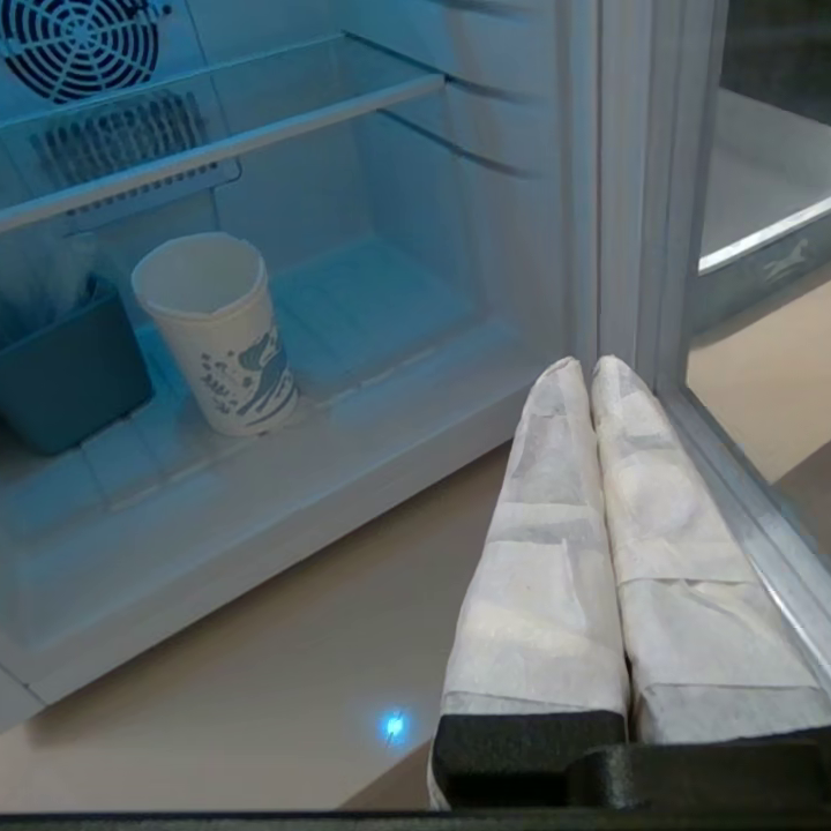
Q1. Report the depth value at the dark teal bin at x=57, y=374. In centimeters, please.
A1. 42.0 centimeters

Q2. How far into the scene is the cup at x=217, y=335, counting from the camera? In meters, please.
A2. 0.379 meters

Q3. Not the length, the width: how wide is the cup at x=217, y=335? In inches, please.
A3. 2.2 inches

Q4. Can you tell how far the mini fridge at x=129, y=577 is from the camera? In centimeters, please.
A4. 38.0 centimeters

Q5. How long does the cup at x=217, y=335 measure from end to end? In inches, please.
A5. 4.5 inches

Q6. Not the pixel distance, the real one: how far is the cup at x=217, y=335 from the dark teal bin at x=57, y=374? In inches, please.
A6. 4.6 inches

